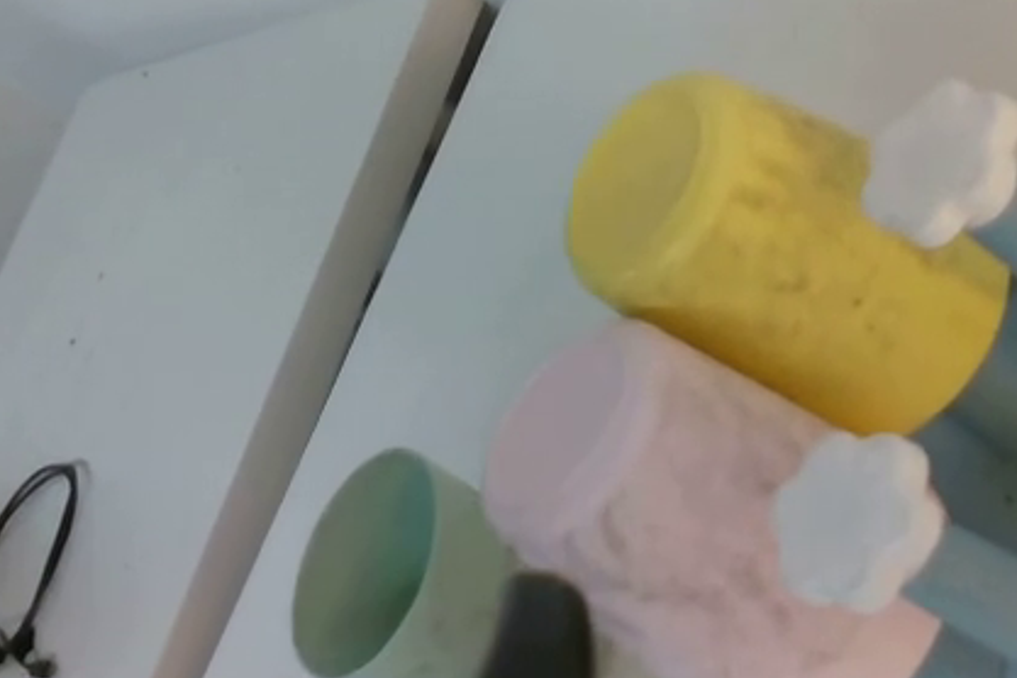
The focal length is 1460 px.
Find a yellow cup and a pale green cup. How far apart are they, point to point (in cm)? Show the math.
Yellow cup: at (718, 225), depth ≈ 31.6 cm
Pale green cup: at (403, 571), depth ≈ 51.9 cm
Difference in the image plane ≈ 13.5 cm
Depth difference = 51.9 − 31.6 = 20.3 cm
Straight-line distance = √(difference in the image plane² + depth difference²) = √(13.5² + 20.3²) = 24.4 cm
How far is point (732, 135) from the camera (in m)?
0.321
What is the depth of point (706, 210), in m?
0.317
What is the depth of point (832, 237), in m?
0.324
